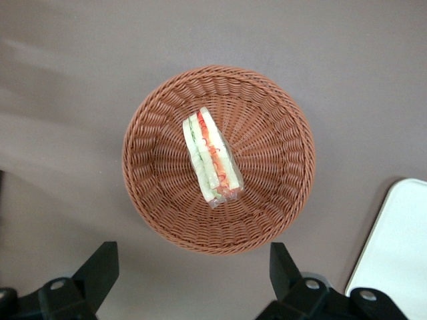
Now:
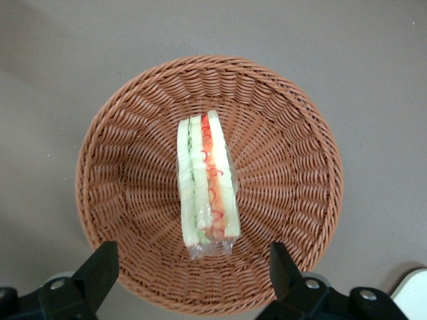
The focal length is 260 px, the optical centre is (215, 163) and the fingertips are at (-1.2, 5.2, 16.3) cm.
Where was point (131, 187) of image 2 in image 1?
[163, 178]
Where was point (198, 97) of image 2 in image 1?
[191, 100]
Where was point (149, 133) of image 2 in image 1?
[164, 136]
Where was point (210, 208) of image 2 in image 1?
[216, 174]
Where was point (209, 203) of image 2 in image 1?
[215, 171]
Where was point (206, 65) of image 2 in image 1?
[188, 78]
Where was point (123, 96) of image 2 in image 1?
[139, 116]
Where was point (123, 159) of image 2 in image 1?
[151, 160]
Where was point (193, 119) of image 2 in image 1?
[191, 117]
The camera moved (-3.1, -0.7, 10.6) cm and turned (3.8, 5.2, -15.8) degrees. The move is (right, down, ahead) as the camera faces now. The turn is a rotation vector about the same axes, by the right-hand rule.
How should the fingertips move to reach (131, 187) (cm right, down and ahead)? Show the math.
In image 1: (163, 178)
Lens distortion: small
Without the rotation = (163, 178) rotated by (-3.8, -5.2, 15.8) degrees = (133, 177)
Disparity in y = 177 - 187 = -10 px
Pixels from centre = 177 - 163 = 14 px
Depth = (focal length × move down - pixels from centre × move ahead) / disparity = (260 × (-0.7) - 14 × 10.6) / (-10) = (-182 - 148.4) / (-10) = -330.4 / (-10) = 33.0 cm
Right of the camera = (x - centre x) × depth / focal length = (131 - 215) × 33.0 / 260 = -10.7 cm
Down from the camera = (y - centre y) × depth / focal length = (187 - 163) × 33.0 / 260 = 3.0 cm
Offset = (right, down, depth) - fingertips = (-10.7, 3.0, 33.0) - (-1.2, 5.2, 16.3) = (-9.5, -2.2, 16.7) cm
Between the fingers? no
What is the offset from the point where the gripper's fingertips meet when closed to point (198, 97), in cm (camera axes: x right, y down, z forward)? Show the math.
In image 1: (191, 100)
Lens distortion: small
Without the rotation = (191, 100) rotated by (-3.8, -5.2, 15.8) degrees = (183, 110)
Disparity in x = 183 - 198 = -15 px
Pixels from centre = 183 - 215 = -32 px
Depth = (focal length × move right - pixels from centre × move ahead) / disparity = (260 × (-3.1) - (-32) × 10.6) / (-15) = (-806 - (-339.2)) / (-15) = -466.8 / (-15) = 31.1 cm
Right of the camera = (x - centre x) × depth / focal length = (198 - 215) × 31.1 / 260 = -2.0 cm
Down from the camera = (y - centre y) × depth / focal length = (97 - 163) × 31.1 / 260 = -7.9 cm
Offset = (right, down, depth) - fingertips = (-2.0, -7.9, 31.1) - (-1.2, 5.2, 16.3) = (-0.8, -13.1, 14.8) cm
Between the fingers? no
